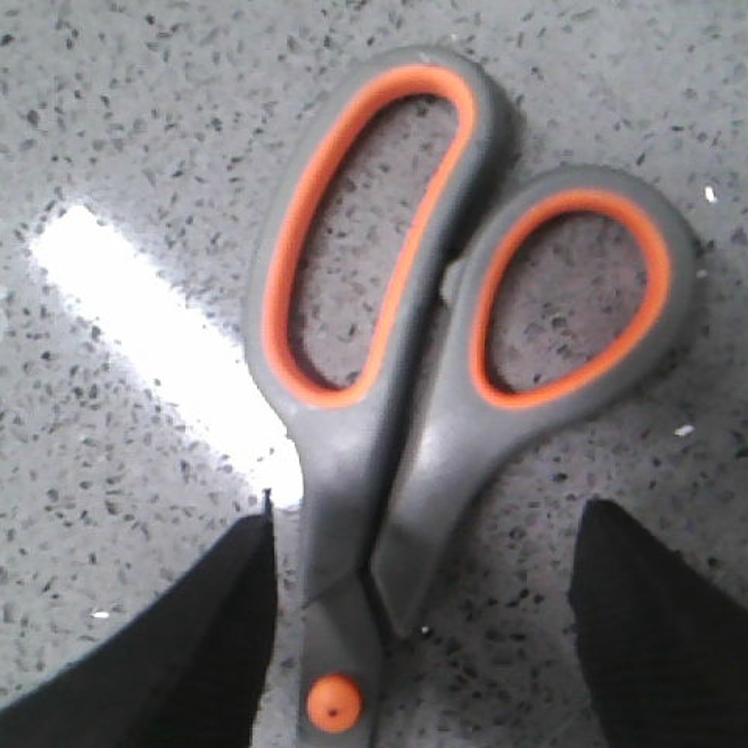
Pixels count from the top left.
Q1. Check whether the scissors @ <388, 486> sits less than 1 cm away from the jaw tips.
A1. no

